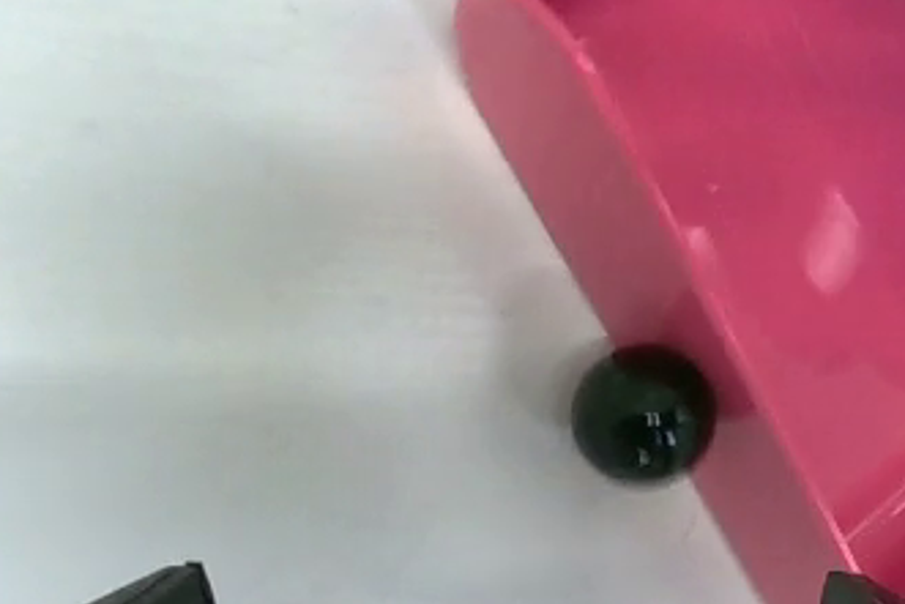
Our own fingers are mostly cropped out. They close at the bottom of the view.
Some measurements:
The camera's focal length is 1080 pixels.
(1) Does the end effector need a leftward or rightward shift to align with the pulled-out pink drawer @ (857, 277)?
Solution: Right
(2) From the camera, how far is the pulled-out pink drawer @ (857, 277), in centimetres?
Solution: 26.5 centimeters
